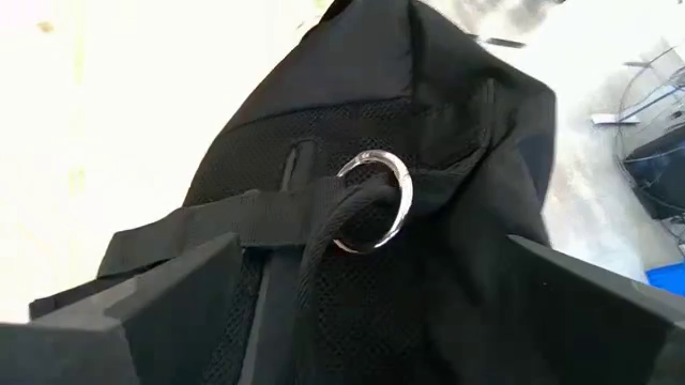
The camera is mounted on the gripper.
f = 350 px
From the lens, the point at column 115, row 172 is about 0.3 meters away.
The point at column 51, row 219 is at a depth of 0.3 meters.
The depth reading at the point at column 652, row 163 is 2.3 meters.
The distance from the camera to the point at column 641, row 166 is 2.4 meters.
